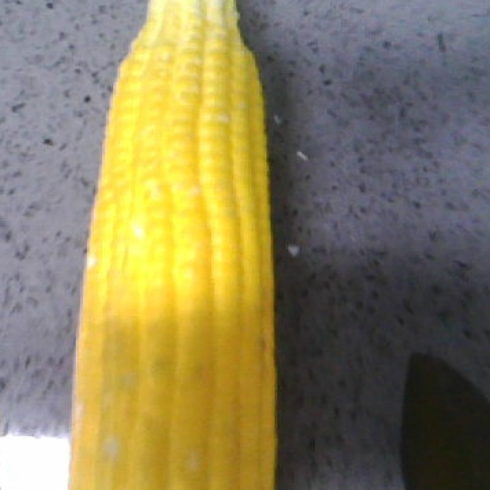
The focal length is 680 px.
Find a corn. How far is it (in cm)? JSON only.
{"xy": [173, 458], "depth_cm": 14.9}
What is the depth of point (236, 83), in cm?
17.2
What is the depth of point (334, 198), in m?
0.202
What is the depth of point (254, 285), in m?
0.162
